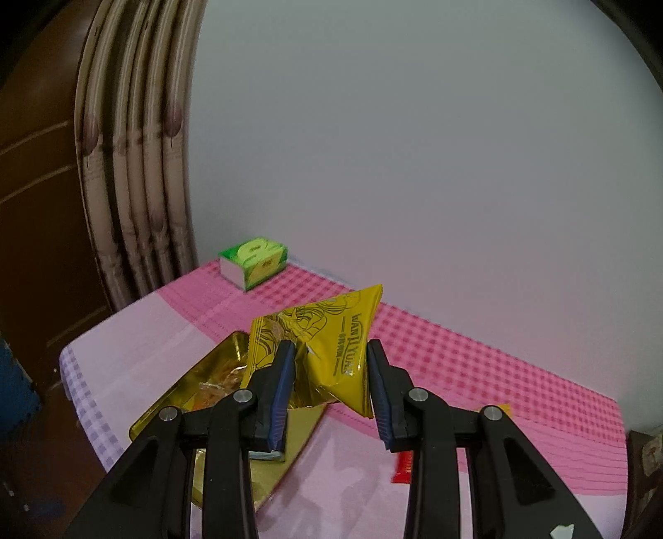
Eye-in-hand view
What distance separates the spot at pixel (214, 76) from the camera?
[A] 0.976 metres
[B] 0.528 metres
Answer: B
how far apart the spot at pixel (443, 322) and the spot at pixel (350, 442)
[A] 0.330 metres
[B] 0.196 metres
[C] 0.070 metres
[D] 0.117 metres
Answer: A
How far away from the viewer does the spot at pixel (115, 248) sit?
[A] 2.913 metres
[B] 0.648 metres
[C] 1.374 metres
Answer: B
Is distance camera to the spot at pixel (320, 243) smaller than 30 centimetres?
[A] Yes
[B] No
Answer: B
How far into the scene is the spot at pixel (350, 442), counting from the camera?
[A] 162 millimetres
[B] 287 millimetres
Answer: B
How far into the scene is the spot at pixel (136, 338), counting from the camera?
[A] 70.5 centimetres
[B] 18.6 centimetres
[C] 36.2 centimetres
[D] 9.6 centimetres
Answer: C
